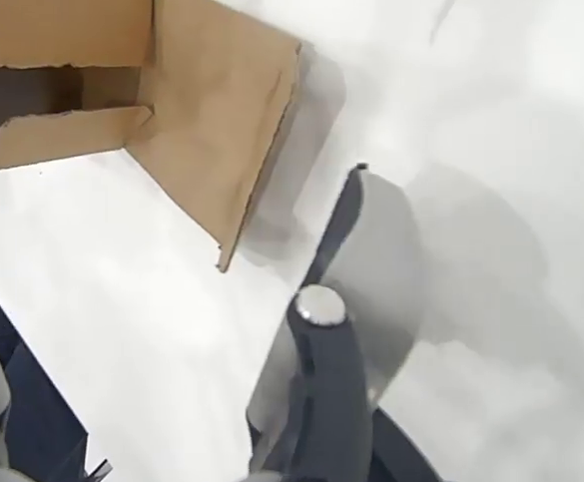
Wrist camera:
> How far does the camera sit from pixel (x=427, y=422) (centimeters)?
14.8 cm
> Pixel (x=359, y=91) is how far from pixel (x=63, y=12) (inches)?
4.1 in
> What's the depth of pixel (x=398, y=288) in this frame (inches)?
3.5 in
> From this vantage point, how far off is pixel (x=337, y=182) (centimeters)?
14.6 cm
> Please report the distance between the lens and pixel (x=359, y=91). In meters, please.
0.133 m
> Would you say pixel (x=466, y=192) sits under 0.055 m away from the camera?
no
